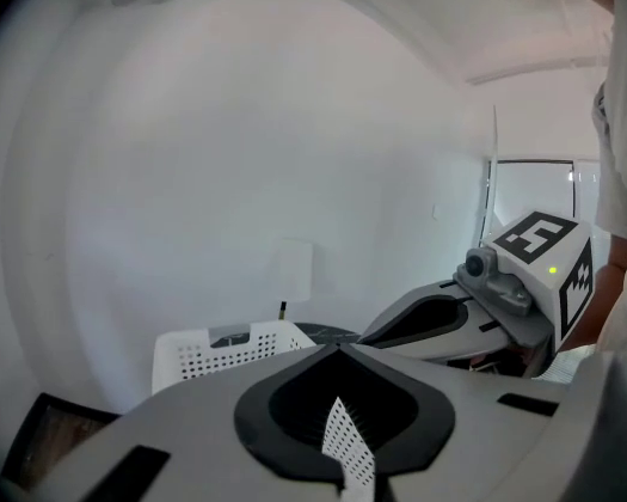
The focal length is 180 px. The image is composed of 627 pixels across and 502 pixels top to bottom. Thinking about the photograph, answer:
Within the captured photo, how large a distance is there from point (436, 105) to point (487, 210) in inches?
44.01

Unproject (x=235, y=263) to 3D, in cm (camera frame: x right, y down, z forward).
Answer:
(-28.6, 4.5, 64.6)

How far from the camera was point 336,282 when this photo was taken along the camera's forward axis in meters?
0.810

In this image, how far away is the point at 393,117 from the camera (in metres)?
0.763

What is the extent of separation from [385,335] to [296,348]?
272mm

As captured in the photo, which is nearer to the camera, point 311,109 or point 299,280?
point 299,280

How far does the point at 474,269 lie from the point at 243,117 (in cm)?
76.4

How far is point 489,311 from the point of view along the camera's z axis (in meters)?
0.087

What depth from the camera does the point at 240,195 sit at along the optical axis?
610 mm

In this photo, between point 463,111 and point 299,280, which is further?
point 463,111

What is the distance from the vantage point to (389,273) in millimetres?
919

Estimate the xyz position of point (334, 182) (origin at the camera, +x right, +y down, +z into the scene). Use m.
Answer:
(0.086, -0.288, 0.723)

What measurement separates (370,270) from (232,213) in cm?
67.0

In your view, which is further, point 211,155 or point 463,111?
point 463,111

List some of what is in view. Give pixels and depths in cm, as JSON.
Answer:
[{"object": "basket", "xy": [222, 356], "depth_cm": 30.0}]

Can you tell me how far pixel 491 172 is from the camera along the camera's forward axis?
1209 mm

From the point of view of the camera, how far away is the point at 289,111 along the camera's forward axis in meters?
0.604

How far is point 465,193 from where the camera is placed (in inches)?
43.02
